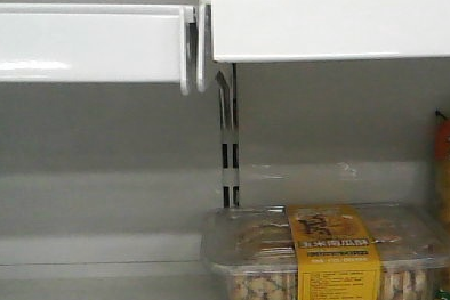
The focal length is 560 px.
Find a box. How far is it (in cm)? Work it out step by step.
Pixel: (249, 245)
Edge pixels: (218, 273), (441, 267)
Size in the image = √((441 − 218)² + (273 − 267)²) = 223 px
Actual size ≈ 19.9 cm
Depth = focal length × actual size / size in the image = 560 × 19.9 / 223 = 50.0 cm
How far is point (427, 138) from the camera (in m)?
0.615
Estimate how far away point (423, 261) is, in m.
0.500
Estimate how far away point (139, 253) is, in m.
0.640
